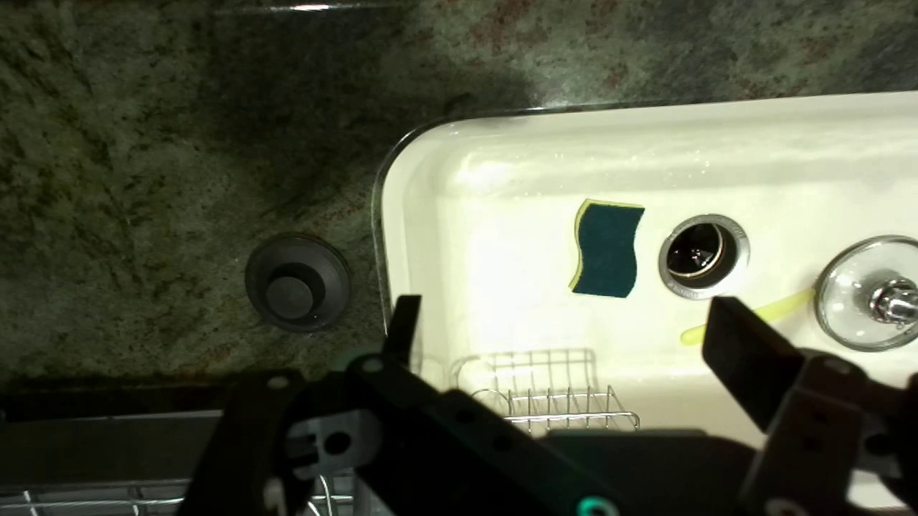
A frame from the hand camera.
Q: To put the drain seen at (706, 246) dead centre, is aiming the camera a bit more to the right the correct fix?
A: Yes
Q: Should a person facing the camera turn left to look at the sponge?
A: Yes
